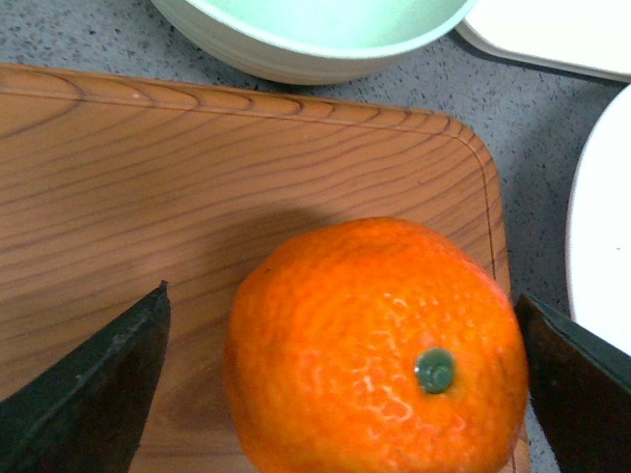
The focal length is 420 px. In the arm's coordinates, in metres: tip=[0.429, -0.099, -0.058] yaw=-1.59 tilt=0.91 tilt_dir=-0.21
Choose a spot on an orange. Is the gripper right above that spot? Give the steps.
Orange: at (371, 349)
Spot straight below the gripper: (340, 305)
Gap right in the picture: about -0.003 m
Gap up in the picture: about -0.012 m
Picture right, in the arm's axes = (cos(yaw), sin(yaw)) = (cos(-1.59), sin(-1.59)) = (-0.019, -1.000)
Picture up, in the arm's axes = (-sin(yaw), cos(yaw)) = (1.000, -0.019)
Move = gap right * picture right + gap up * picture up = -0.003 * (-0.019, -1.000) + (-0.012) * (1.000, -0.019) = (-0.012, 0.003) m
Target = tip + move = (0.429, -0.099) + (-0.012, 0.003) = (0.417, -0.096) m
Length of the move = sqrt((-0.012)^2 + 0.003^2) = 0.012 m
Lined up (within 0.02 m)? 0.012 < 0.02, so yes
